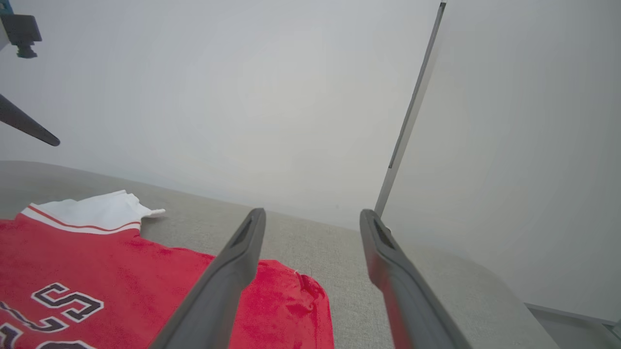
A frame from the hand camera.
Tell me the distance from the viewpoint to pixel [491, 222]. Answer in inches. 26.7 inches
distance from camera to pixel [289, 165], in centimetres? 61.9 centimetres
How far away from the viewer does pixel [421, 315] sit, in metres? 0.062 metres
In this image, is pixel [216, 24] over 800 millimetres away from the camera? No
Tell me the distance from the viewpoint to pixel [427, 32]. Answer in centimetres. 49.2 centimetres
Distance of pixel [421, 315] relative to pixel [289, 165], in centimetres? 57.3 centimetres
